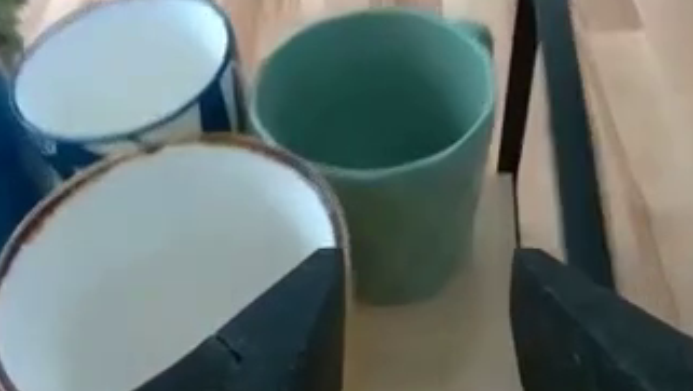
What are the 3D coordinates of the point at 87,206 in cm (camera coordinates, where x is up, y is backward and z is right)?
(-0.3, -21.6, -7.8)

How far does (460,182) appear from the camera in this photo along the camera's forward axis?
249mm

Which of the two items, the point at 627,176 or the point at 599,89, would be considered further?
the point at 599,89

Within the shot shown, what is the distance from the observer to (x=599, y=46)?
17.80 inches

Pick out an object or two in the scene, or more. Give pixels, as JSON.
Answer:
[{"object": "teal mug", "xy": [374, 154]}, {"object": "cream mug", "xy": [165, 273]}]

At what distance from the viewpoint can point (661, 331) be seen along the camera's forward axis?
7.6cm

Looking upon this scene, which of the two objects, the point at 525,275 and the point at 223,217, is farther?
the point at 223,217

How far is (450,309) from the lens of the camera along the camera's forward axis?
1.075ft

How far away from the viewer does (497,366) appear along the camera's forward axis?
0.31m

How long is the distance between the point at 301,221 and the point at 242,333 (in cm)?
13.2

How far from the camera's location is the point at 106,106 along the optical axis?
9.81 inches

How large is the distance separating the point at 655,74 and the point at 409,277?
0.782ft

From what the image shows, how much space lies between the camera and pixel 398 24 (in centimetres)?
27.7

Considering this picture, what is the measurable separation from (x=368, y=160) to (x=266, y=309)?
0.796 ft

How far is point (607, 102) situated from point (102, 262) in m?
0.32

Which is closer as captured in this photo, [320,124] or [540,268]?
[540,268]

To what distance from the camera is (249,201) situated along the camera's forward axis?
214 millimetres

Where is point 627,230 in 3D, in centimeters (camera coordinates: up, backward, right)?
(-1.8, -36.3, 14.8)
